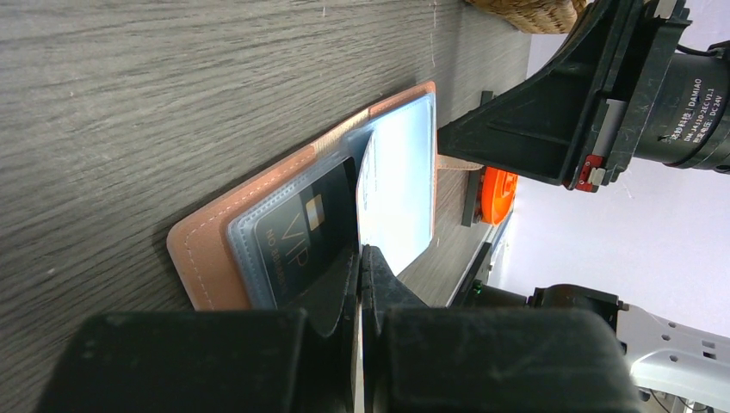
Along the camera's viewing axis, the surface at (186, 59) is nine centimetres out.
From the surface at (704, 112) to the surface at (680, 372) it is twenty-five centimetres.
The depth of the surface at (70, 142) is seven centimetres.
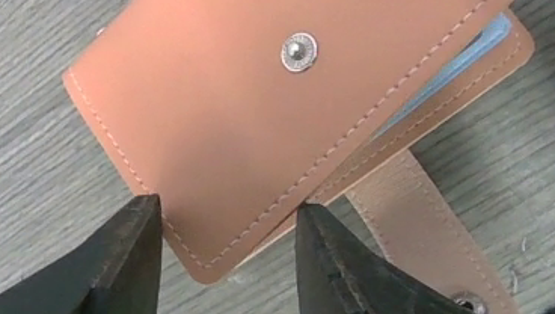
Along the camera's viewing axis, the surface at (228, 9) is fifteen centimetres out.
From the surface at (228, 9) to the surface at (507, 237) it is ten centimetres.
The depth of the surface at (483, 305) is sixteen centimetres.
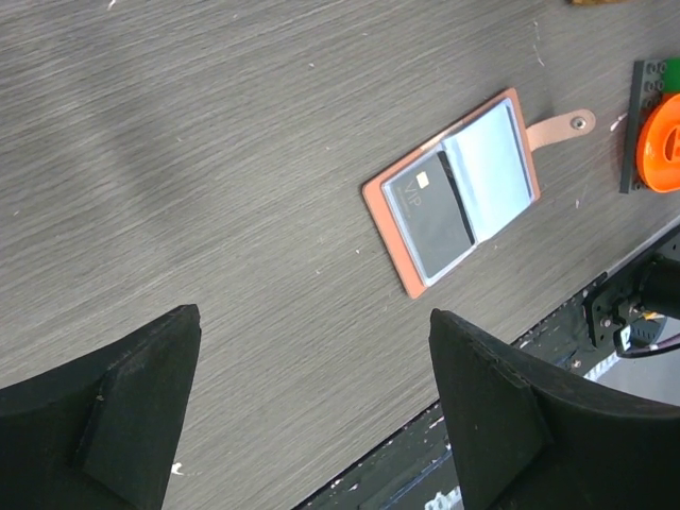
Along the camera's viewing axis, the surface at (436, 184) is thirty-five centimetres out.
From the surface at (308, 300) to the surface at (627, 385) it is forty-eight centimetres.
The depth of the surface at (571, 207) is forty-five centimetres.
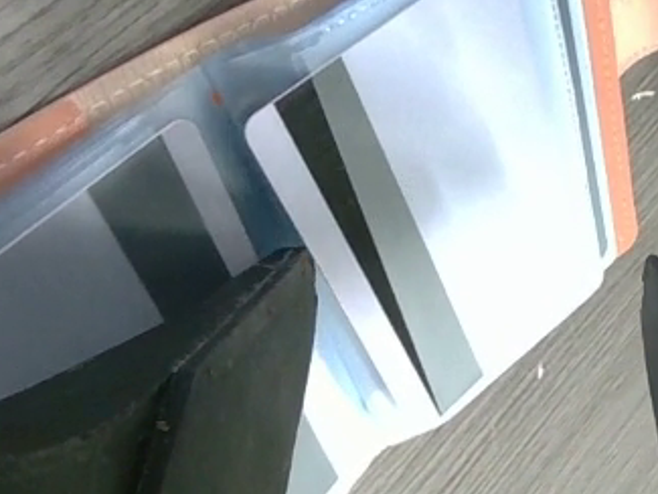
Along the camera's viewing axis, the surface at (132, 175) is thirteen centimetres out.
From the surface at (569, 96) to the surface at (644, 391) it is fourteen centimetres.
The depth of the surface at (71, 316) is thirteen centimetres.
